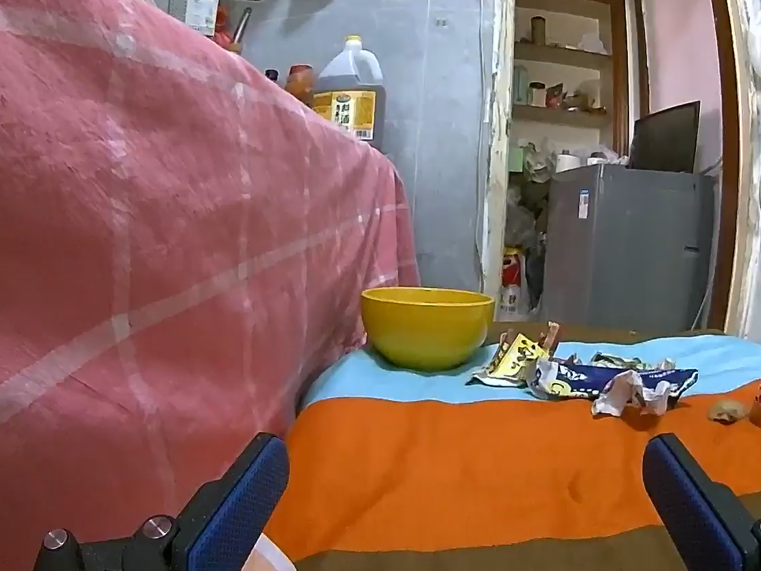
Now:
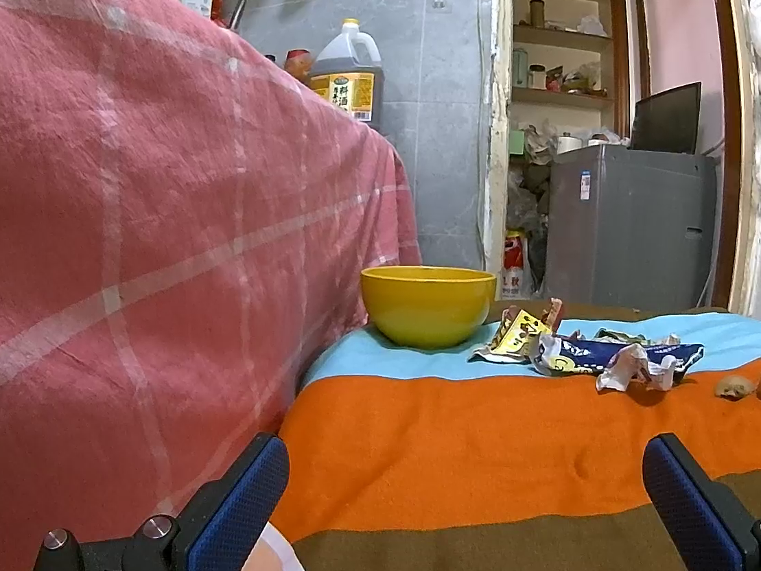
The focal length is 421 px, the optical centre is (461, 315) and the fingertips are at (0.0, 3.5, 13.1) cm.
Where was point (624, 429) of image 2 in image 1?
[618, 454]
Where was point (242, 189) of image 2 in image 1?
[247, 215]
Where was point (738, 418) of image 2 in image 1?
[730, 443]
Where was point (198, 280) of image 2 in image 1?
[204, 306]
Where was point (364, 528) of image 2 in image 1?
[364, 548]
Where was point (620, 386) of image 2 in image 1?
[615, 411]
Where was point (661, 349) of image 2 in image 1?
[656, 374]
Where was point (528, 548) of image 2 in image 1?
[522, 570]
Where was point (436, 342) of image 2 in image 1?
[434, 364]
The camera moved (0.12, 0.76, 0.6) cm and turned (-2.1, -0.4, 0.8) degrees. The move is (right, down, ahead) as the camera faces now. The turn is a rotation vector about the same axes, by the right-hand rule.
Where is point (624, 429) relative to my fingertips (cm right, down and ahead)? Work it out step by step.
Match in image 1: (618, 454)
Lens distortion: too large to triangulate
Depth by eye ≈ 24.5 cm
Right of the camera ≈ 10.3 cm
Down from the camera ≈ 7.2 cm
Offset = (right, down, depth) - fingertips = (10.3, 7.2, 24.5) - (0.0, 3.5, 13.1) = (10.3, 3.7, 11.4) cm
If I closed now, would that point be between the fingertips? no
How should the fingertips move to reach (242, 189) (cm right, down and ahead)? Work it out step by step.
Match in image 1: (247, 215)
Lens distortion: too large to triangulate
Depth by eye ≈ 20.2 cm
Right of the camera ≈ -12.0 cm
Down from the camera ≈ -6.9 cm
Offset = (right, down, depth) - fingertips = (-12.0, -6.9, 20.2) - (0.0, 3.5, 13.1) = (-12.0, -10.4, 7.1) cm
If I closed now, would that point be between the fingertips? no
